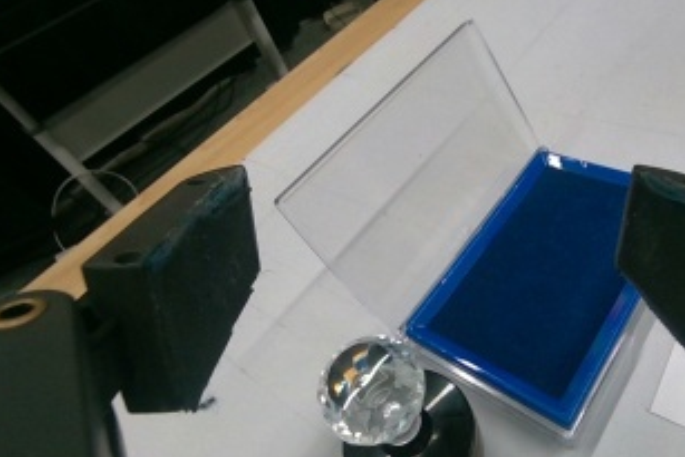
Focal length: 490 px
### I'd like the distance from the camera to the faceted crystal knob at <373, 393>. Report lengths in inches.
Estimated at 5.7in.

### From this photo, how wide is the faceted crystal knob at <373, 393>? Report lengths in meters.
It measures about 0.033m.

